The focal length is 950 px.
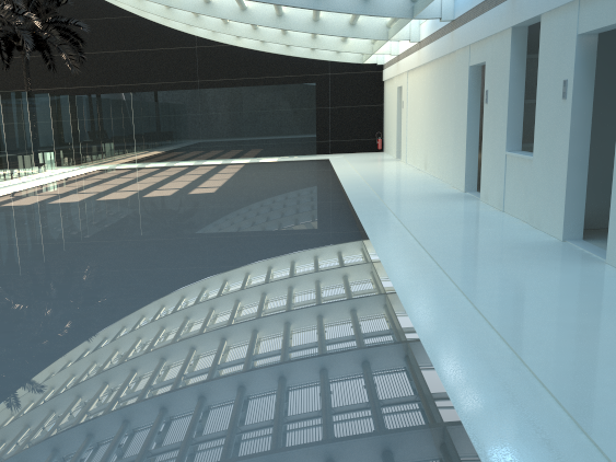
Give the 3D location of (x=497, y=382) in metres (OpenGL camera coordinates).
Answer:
(1.16, -0.92, -5.88)

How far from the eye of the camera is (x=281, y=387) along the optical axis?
19.5 ft

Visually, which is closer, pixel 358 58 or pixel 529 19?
pixel 529 19

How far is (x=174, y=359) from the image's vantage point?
6743 mm

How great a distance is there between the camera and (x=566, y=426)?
4.98m

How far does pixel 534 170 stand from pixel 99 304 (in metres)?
6.84

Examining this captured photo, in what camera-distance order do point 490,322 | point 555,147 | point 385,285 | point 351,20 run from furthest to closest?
point 351,20 → point 555,147 → point 385,285 → point 490,322

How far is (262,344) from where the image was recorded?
282 inches

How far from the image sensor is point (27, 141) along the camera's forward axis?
3118 cm

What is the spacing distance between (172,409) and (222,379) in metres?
0.71

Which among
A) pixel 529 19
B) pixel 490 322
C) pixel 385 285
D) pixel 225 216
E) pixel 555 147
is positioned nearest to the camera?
pixel 490 322

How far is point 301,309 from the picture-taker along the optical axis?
8.46m

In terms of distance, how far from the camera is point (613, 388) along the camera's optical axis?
5.60m

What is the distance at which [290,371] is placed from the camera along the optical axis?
633 centimetres

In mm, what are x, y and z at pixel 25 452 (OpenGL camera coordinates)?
(-1472, -1127, -4786)

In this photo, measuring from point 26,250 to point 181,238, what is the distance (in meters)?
2.21

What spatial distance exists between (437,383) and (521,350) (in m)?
0.88

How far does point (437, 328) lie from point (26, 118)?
26.2 meters

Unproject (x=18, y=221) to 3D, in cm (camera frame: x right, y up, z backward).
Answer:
(-529, 20, -1753)

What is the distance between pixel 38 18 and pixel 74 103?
3481mm

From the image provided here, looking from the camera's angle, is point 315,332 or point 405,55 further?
point 405,55

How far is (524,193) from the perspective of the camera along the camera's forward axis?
14.1m

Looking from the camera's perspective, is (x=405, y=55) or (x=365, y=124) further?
(x=365, y=124)
